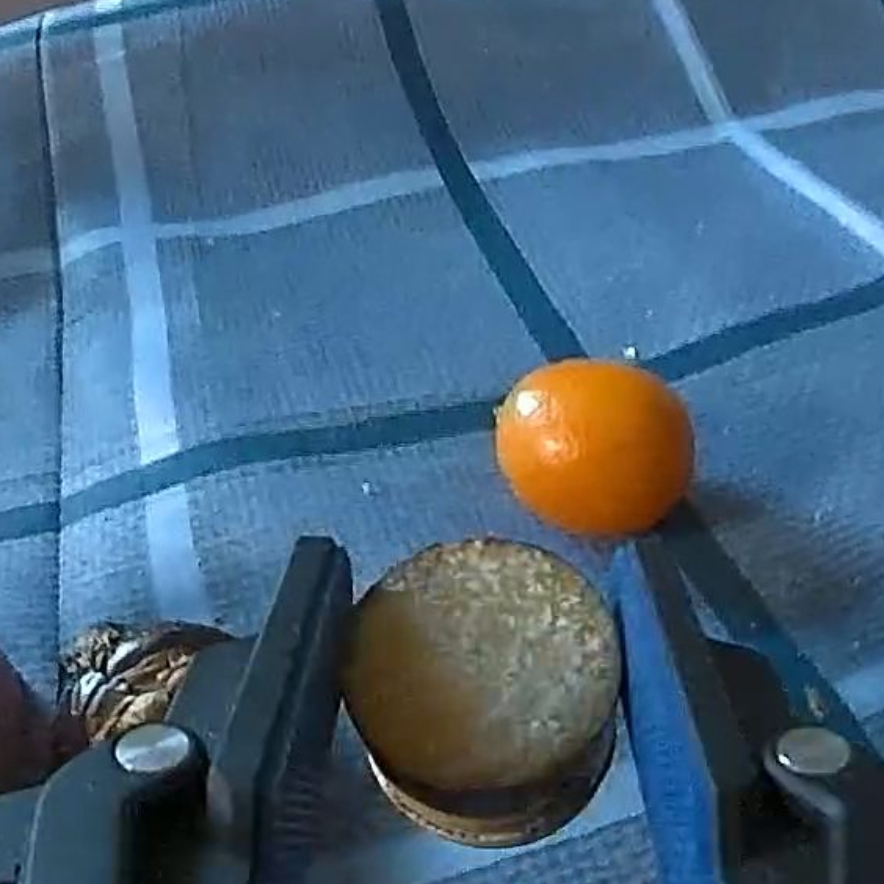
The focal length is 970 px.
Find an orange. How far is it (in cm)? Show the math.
Position in the image: (593, 445)
Endpoints: (496, 449), (695, 449)
Span in the image = 695 − 496 = 199 px
True span ≈ 4.0 cm
Depth = focal length × true span / span in the image = 970 × 4.0 / 199 = 19.5 cm
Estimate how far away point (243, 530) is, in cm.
19.7
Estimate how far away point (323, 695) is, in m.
0.096
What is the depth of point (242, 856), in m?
0.069
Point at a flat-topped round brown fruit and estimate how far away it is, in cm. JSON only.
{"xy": [483, 688], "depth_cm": 10.4}
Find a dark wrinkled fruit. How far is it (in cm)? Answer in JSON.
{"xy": [135, 673], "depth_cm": 14.4}
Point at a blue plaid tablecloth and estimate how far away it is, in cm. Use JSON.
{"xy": [307, 179], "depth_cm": 30.6}
